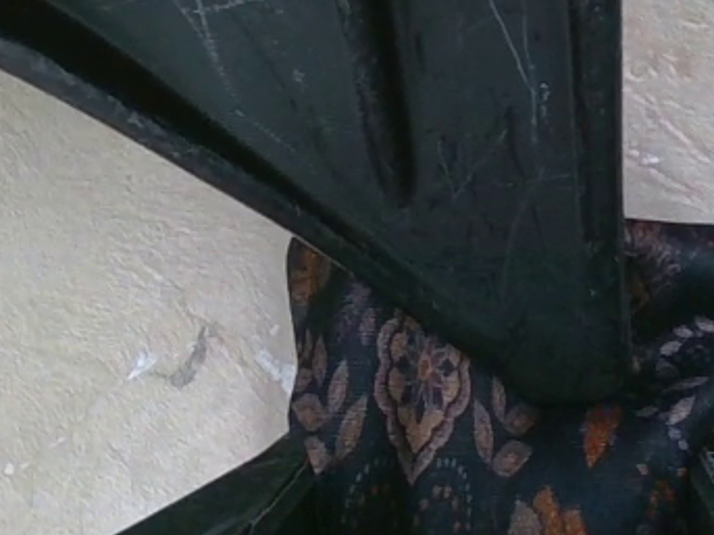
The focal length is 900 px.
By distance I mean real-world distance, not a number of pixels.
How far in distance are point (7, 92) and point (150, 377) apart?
0.182 ft

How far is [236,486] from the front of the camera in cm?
10.5

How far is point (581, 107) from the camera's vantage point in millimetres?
84

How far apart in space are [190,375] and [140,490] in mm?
21

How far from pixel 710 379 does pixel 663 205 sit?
0.051 metres

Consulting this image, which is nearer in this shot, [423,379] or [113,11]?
[113,11]

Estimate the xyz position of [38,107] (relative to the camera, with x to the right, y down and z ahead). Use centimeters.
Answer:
(-5.3, -2.8, 17.1)

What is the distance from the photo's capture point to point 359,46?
0.086 meters

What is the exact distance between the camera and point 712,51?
0.486 feet

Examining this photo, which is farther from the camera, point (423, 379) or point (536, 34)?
point (423, 379)

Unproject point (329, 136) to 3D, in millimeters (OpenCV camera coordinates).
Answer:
(-2, -13, 93)

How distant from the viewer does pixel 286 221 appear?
101 mm

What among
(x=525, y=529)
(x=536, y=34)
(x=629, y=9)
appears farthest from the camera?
(x=629, y=9)

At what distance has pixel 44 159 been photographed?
0.171 meters

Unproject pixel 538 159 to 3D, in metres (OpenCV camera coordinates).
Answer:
(0.018, -0.011, 0.090)

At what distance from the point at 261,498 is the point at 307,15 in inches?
1.94

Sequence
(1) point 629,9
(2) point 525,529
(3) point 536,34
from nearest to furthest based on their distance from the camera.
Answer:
(3) point 536,34
(2) point 525,529
(1) point 629,9

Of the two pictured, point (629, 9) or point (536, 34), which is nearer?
point (536, 34)

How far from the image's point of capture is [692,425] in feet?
0.339

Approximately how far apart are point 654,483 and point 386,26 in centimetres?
5.8

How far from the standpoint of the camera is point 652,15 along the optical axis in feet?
0.493

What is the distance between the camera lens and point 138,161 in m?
0.167

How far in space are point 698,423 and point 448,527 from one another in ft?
0.107
